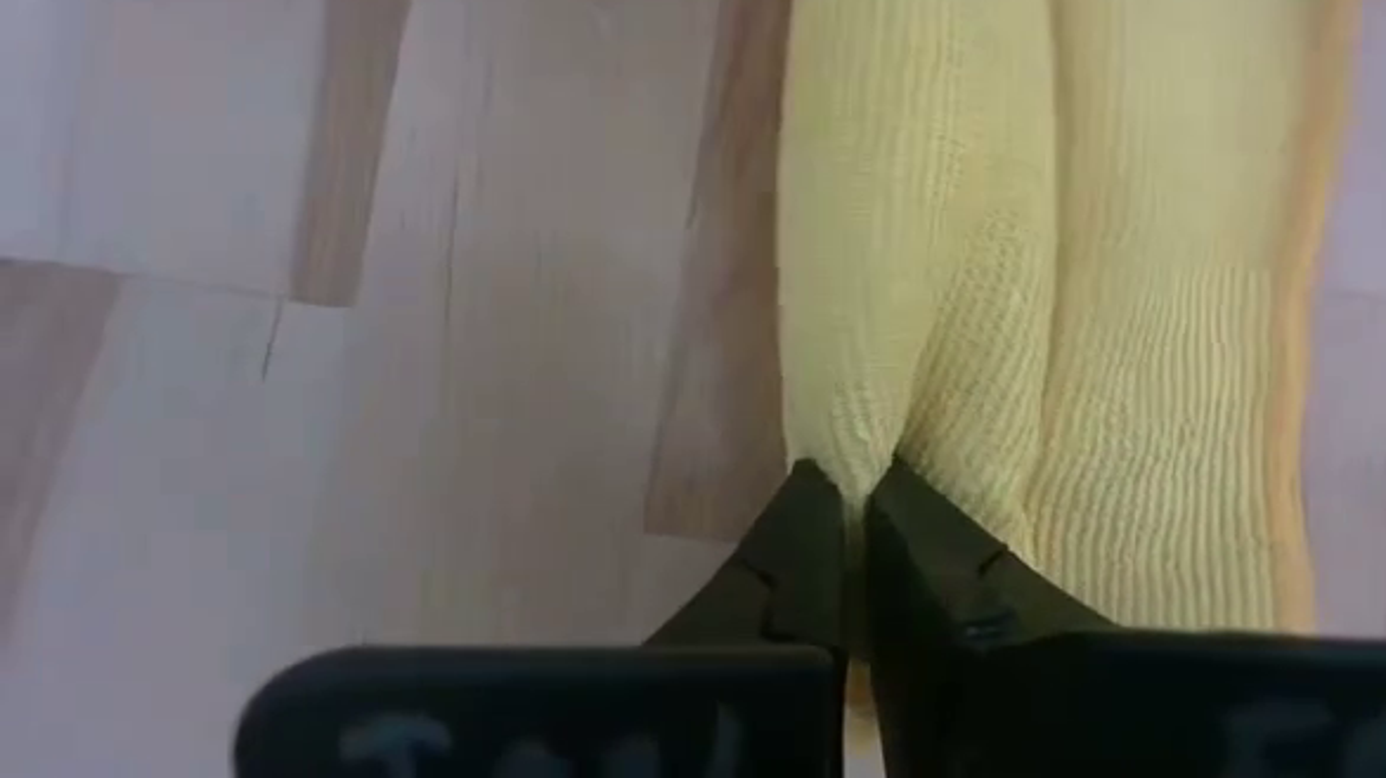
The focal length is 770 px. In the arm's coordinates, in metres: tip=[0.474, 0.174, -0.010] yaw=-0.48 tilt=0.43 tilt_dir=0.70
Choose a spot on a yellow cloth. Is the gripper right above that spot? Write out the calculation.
Yellow cloth: at (1065, 95)
Spot straight below the gripper: (827, 486)
Error right in the image: about 0.039 m
Error up in the image: about 0.060 m
Image right, in the arm's axes = (cos(yaw), sin(yaw)) = (cos(-0.48), sin(-0.48)) = (0.887, -0.462)
Image up, in the arm's axes = (-sin(yaw), cos(yaw)) = (0.462, 0.887)
Move = error right * image right + error up * image up = 0.039 * (0.887, -0.462) + 0.060 * (0.462, 0.887) = (0.062, 0.035) m
New position = tip + move = (0.474, 0.174) + (0.062, 0.035) = (0.536, 0.209) m
Distance to move = sqrt(0.062^2 + 0.035^2) = 0.071 m
Lined up (within 0.02 m)? 0.071 >= 0.02, so no
